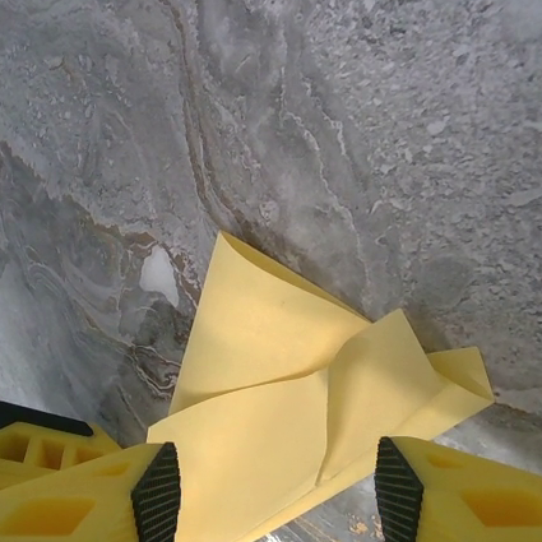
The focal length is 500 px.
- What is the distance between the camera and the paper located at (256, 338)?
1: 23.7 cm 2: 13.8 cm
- 2: 13.8 cm
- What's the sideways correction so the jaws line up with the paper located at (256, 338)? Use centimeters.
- 0.5 cm left.
